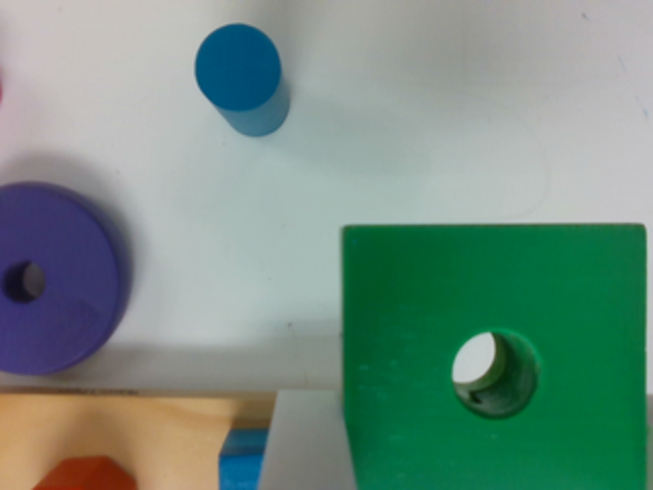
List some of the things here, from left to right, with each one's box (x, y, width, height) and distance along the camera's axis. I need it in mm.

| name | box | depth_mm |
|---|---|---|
| purple round disc | [0, 184, 131, 192] | 252 |
| blue cylinder | [196, 24, 94, 113] | 209 |
| blue block | [218, 429, 51, 61] | 231 |

